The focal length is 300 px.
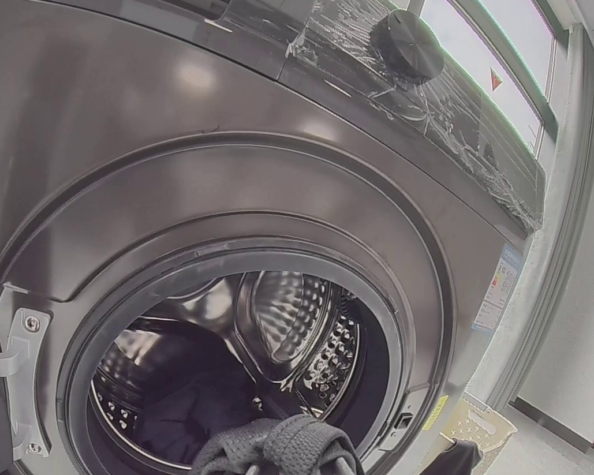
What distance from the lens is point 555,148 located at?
5.124 ft

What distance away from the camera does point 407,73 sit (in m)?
0.201

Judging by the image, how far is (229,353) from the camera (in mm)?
508

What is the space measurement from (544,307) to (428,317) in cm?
196.9

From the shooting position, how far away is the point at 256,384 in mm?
547

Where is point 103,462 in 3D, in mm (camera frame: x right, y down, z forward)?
(-165, 184, 179)

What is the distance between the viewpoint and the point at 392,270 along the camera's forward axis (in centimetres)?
25.7

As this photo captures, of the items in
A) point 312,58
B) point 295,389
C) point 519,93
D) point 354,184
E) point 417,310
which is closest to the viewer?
point 312,58

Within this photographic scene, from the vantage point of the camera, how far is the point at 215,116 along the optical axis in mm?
171

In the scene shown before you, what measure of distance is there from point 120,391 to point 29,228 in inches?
17.53

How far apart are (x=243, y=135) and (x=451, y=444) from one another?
66.7 centimetres

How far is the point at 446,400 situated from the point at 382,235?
0.842 ft

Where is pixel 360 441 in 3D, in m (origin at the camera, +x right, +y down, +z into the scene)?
(0.073, 0.229, 0.286)

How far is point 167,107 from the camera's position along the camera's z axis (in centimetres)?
15.9

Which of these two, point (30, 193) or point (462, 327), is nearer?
point (30, 193)

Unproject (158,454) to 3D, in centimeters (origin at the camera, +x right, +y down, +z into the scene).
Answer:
(-20.4, 30.9, 33.8)

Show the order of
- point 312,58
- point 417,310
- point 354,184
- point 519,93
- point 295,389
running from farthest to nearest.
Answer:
point 519,93 > point 295,389 > point 417,310 > point 354,184 > point 312,58

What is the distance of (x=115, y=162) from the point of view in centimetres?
15.5

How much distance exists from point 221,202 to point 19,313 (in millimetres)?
152

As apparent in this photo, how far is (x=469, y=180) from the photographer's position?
0.853ft

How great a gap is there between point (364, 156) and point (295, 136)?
5.5 centimetres

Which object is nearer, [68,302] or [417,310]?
[68,302]

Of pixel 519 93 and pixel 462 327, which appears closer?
pixel 462 327
